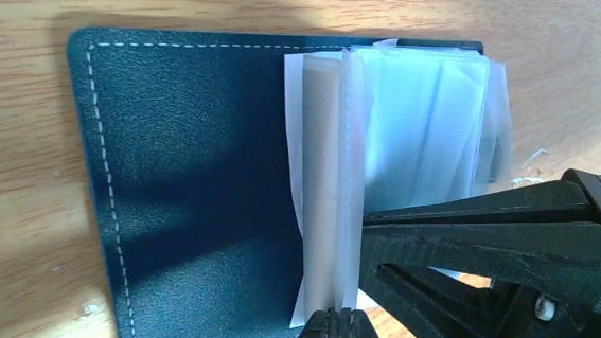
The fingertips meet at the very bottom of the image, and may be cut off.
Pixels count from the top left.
Query: How do I reposition the tool tip sideways and up or down so it's aimed at the card holder at (182,108)? Answer in a sentence.
Result: Move 1.5 inches left and 1.7 inches up.
Query: Give me the depth of the card holder at (182,108). Tell me briefly.
Result: Maybe 4.0 inches.
